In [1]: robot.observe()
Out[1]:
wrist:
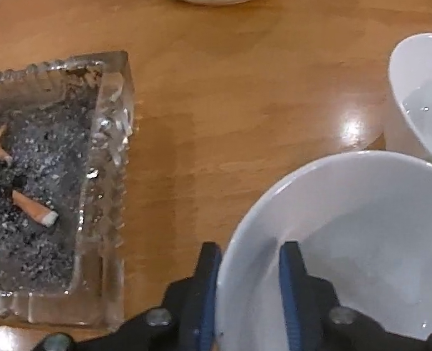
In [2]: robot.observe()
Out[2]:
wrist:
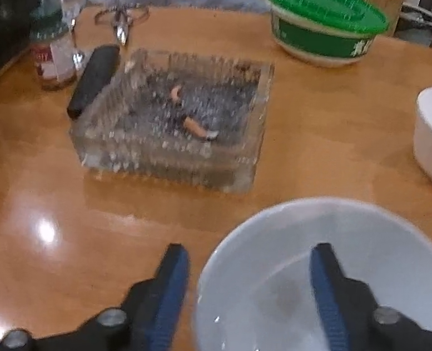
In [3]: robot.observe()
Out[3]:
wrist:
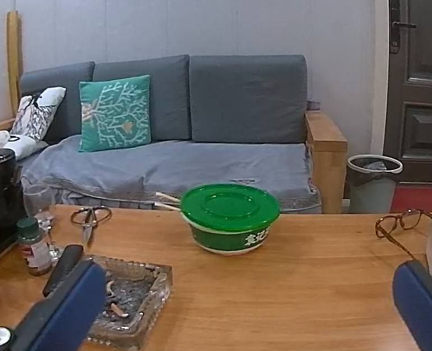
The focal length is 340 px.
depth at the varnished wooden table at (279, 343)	15.0 inches
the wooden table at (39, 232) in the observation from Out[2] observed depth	9.2 inches
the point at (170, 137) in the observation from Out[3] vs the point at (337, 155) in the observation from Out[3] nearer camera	the point at (337, 155) in the observation from Out[3]
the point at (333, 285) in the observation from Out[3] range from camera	19.0 inches
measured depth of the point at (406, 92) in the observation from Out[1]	7.1 inches
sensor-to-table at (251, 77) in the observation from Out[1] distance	8.9 inches
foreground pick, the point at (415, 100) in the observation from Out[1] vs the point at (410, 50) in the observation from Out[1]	the point at (410, 50) in the observation from Out[1]
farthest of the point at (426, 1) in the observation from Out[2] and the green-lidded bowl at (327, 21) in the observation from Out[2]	the point at (426, 1) in the observation from Out[2]
